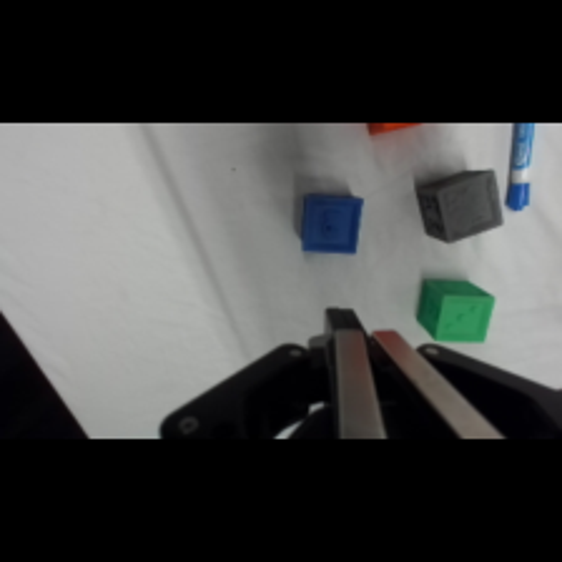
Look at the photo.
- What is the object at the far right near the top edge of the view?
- It is a blue and white marker.
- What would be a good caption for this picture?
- A robot gripper hovers over a white surface scattered with colored cubes and a marker.
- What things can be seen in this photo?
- Blue, grey and green cubes, part of a red-orange object, a marker, a white surface and a gripper
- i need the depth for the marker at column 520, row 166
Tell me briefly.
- The z-distance from the camera to the marker at column 520, row 166 is 13 inches.
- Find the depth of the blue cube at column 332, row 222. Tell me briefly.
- Along the camera's viewing axis, the blue cube at column 332, row 222 is 12 inches out.
